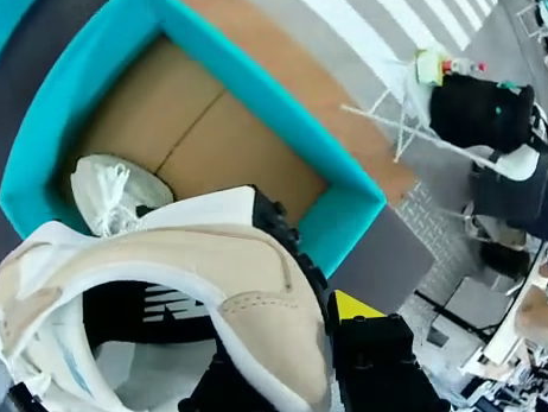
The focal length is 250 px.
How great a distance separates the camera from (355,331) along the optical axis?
0.075 meters

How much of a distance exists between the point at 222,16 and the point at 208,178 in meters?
1.065

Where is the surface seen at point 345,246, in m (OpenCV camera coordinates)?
(0.073, 0.042, 0.246)

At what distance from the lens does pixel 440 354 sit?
70.21 inches

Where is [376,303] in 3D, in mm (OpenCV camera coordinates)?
(203, 201, 451)

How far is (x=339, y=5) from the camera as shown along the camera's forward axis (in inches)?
39.55

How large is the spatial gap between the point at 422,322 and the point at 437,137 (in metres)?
1.536

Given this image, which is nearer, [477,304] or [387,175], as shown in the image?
[387,175]

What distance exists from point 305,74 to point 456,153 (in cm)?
114.0

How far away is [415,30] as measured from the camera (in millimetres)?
1106

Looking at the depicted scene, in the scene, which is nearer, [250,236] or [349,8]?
[250,236]

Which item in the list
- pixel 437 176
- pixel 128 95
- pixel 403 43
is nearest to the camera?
pixel 128 95

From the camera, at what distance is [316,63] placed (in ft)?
3.490

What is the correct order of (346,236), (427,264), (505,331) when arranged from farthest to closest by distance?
(505,331) > (427,264) > (346,236)

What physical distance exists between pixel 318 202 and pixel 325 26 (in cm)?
114.1

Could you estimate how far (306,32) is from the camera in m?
1.019

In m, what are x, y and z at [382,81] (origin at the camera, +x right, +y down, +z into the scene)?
(0.565, -0.682, 1.139)

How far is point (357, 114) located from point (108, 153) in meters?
1.142

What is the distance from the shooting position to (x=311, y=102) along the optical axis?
1.100 m

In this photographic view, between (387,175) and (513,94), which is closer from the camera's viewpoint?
(513,94)

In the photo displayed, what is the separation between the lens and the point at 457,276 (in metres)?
1.570

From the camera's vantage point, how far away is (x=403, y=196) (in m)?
1.297

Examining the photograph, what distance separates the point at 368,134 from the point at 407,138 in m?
0.257
